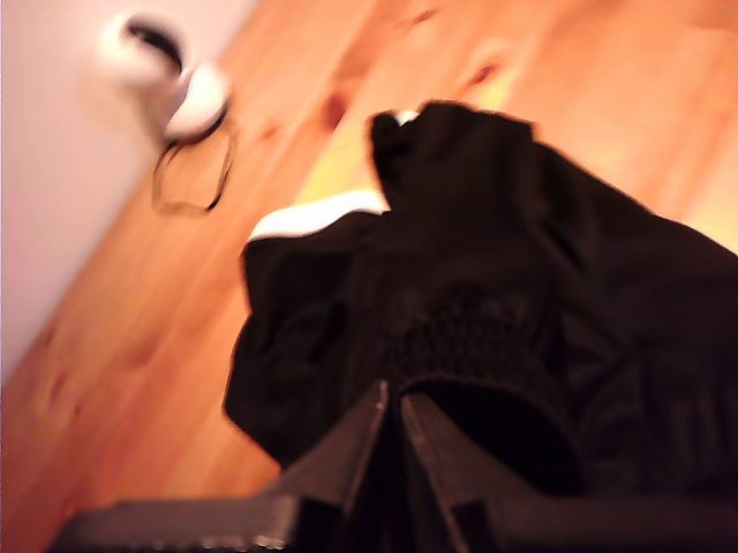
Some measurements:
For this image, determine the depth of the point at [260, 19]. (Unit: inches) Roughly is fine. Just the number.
24
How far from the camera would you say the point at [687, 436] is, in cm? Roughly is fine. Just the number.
24
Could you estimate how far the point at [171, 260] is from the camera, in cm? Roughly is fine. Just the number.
52
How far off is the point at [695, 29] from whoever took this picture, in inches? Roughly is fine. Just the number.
13
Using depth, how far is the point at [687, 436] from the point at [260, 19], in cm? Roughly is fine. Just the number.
61
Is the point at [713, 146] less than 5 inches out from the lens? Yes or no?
no
